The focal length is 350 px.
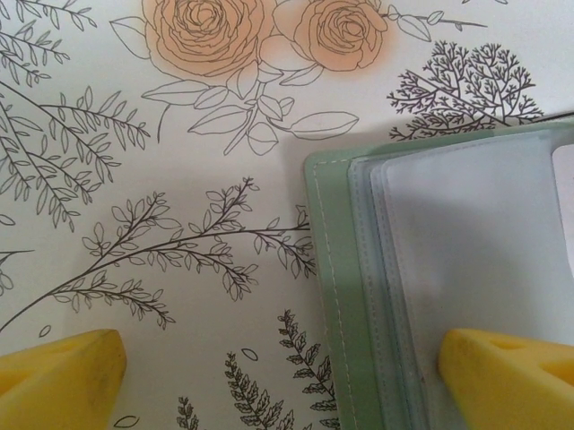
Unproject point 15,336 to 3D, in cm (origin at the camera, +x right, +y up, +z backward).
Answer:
(-7.7, -3.4, -9.8)

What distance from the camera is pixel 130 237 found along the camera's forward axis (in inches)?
3.96

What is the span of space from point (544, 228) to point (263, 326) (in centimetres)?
8.7

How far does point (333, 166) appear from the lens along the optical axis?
10.0 centimetres

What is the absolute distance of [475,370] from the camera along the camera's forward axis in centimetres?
8.1

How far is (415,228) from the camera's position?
0.097 metres

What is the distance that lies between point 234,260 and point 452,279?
0.204 feet

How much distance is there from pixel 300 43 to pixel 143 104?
5.1 cm

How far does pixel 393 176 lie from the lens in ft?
0.315

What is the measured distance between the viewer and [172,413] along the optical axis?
0.098 metres

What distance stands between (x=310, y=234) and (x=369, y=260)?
0.060 ft

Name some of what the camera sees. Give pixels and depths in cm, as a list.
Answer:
- dull-green stitched card holder (334, 295): 9.9 cm

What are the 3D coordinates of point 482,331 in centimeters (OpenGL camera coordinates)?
(4.8, -2.9, -8.6)

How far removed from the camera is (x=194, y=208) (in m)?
0.102

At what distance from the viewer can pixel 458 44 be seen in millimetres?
108
